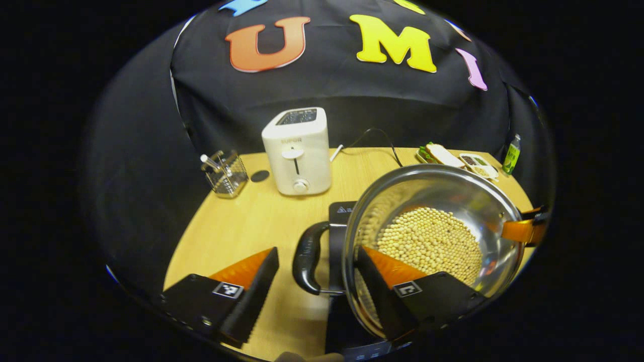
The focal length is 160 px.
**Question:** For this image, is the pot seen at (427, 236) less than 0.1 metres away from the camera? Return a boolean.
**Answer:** False

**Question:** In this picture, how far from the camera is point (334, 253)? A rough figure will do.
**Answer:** Around 0.19 metres.

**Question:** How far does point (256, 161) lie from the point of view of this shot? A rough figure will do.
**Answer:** Roughly 0.47 metres.

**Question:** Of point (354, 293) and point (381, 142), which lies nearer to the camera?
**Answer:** Should be point (354, 293).

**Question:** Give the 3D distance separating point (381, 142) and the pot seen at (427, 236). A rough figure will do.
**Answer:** Approximately 0.47 metres.

